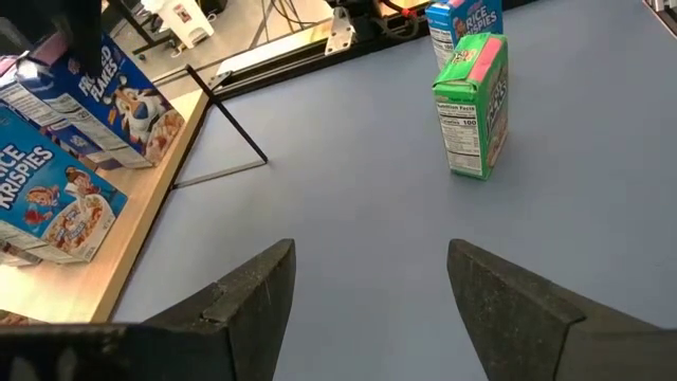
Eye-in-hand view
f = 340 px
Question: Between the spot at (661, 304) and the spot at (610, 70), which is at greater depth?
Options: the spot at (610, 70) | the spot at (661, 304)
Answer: the spot at (610, 70)

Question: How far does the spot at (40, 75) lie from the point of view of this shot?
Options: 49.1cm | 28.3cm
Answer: 28.3cm

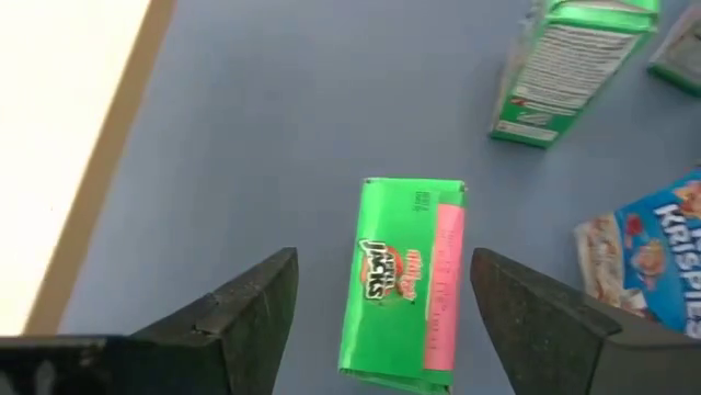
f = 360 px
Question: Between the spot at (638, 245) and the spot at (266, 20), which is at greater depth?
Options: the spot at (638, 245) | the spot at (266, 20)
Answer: the spot at (266, 20)

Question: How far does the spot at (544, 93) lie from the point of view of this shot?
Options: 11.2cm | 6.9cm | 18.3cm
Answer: 18.3cm

